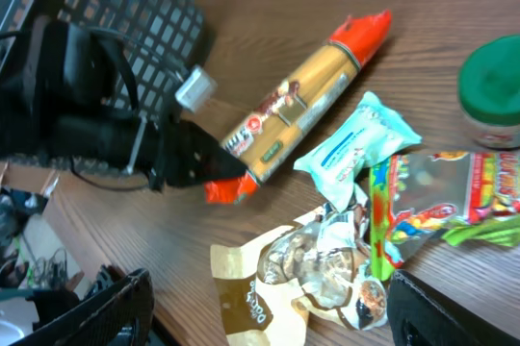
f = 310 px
Camera view: the packet @ (460, 196) left or right of the gripper? Reply in plain English.
Answer: To center on the packet @ (460, 196), the arm must translate right.
